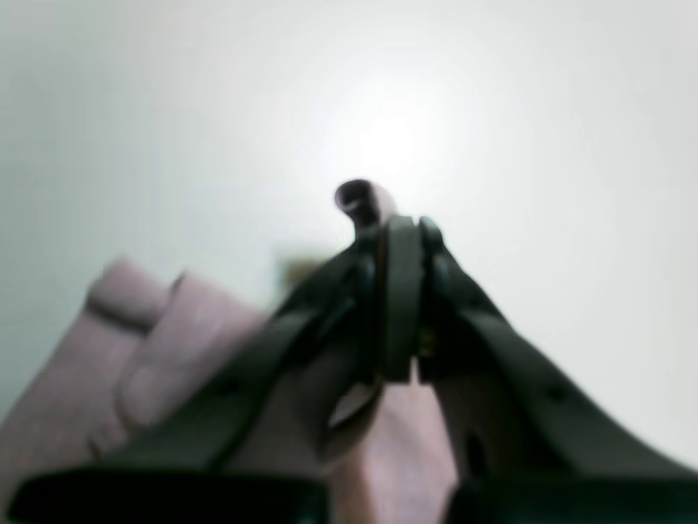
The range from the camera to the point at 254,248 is 5.7 inches.
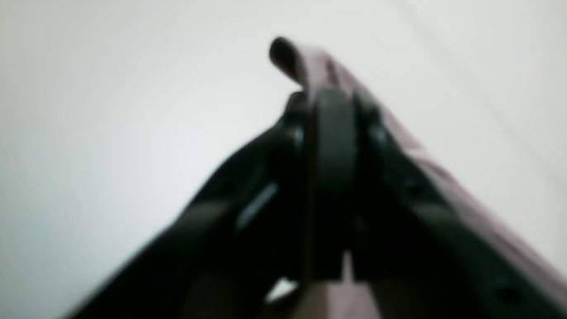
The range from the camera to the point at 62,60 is 9.3 inches.
